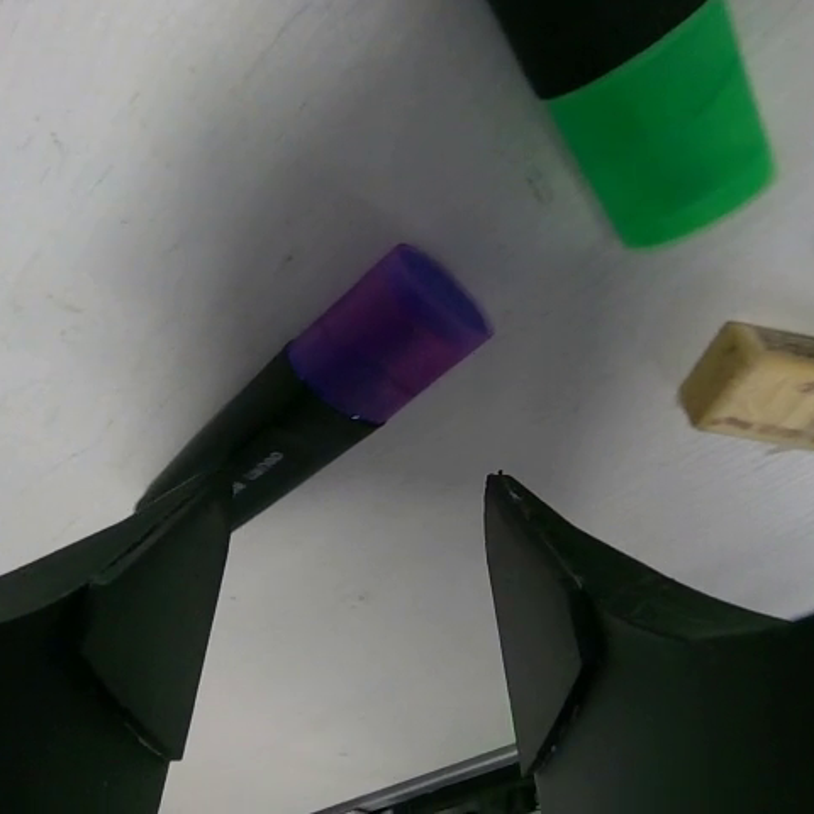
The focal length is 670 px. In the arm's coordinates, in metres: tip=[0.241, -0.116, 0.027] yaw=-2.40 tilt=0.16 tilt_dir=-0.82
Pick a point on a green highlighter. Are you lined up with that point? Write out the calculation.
Green highlighter: at (641, 80)
Where the gripper would land: (357, 433)
Offset right in the image ≈ 0.042 m
Offset up in the image ≈ 0.085 m
Image right, in the arm's axes = (cos(yaw), sin(yaw)) = (cos(-2.40), sin(-2.40)) = (-0.737, -0.675)
Image up, in the arm's axes = (-sin(yaw), cos(yaw)) = (0.675, -0.737)
Move = offset right × image right + offset up × image up = 0.042 × (-0.737, -0.675) + 0.085 × (0.675, -0.737) = (0.026, -0.091) m
Goal = tip + move = (0.241, -0.116) + (0.026, -0.091) = (0.267, -0.207) m
Length of the move = √(0.026² + (-0.091)²) = 0.095 m
Lined up (within 0.02 m)? 0.095 ≥ 0.02, so no
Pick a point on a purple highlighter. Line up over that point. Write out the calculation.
Purple highlighter: at (404, 326)
Where the gripper would land: (357, 433)
Offset right in the image ≈ 0.010 m
Offset up in the image ≈ 0.042 m
Image right, in the arm's axes = (cos(yaw), sin(yaw)) = (cos(-2.40), sin(-2.40)) = (-0.737, -0.675)
Image up, in the arm's axes = (-sin(yaw), cos(yaw)) = (0.675, -0.737)
Move = offset right × image right + offset up × image up = 0.010 × (-0.737, -0.675) + 0.042 × (0.675, -0.737) = (0.021, -0.038) m
Goal = tip + move = (0.241, -0.116) + (0.021, -0.038) = (0.262, -0.154) m
Length of the move = √(0.021² + (-0.038)²) = 0.043 m
Lined up before moving (within 0.02 m)? 0.043 ≥ 0.02, so no
